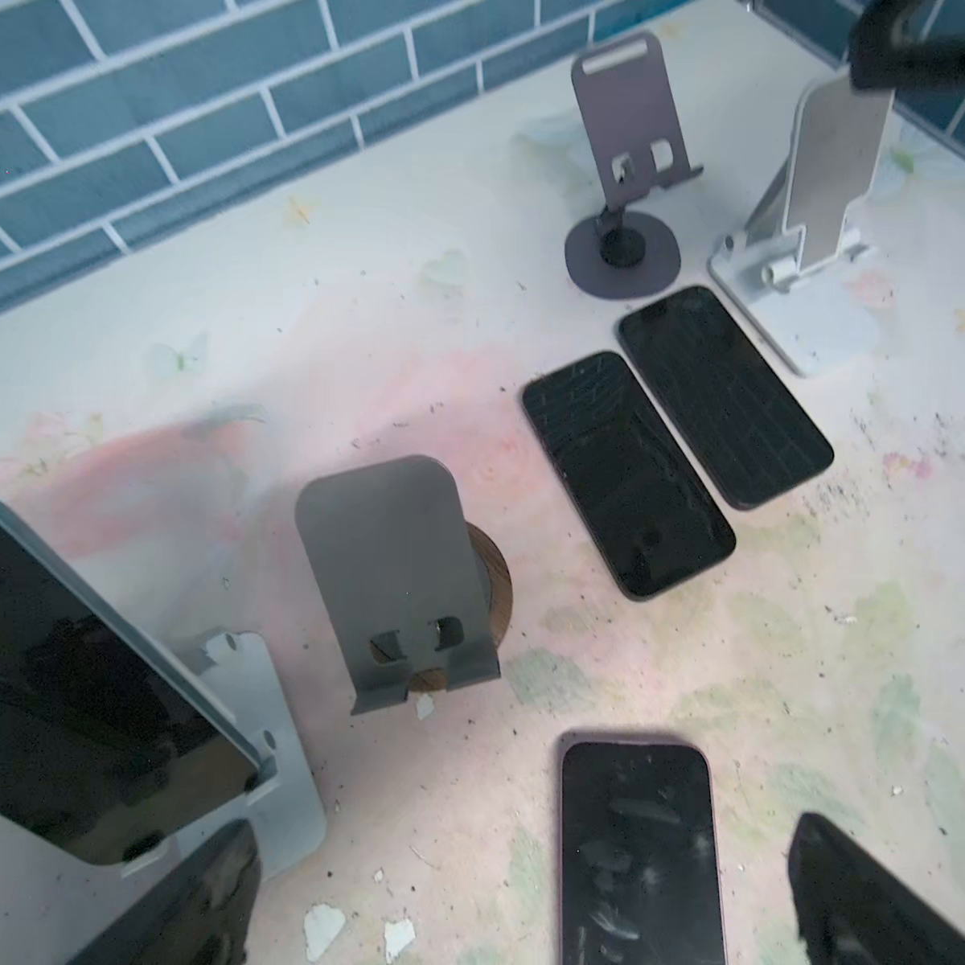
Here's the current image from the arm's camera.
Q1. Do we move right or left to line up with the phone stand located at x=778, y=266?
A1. Right, judging by the image.

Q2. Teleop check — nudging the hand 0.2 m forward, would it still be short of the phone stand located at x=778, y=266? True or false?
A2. true

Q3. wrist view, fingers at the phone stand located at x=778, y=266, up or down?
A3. Up, in the camera frame.

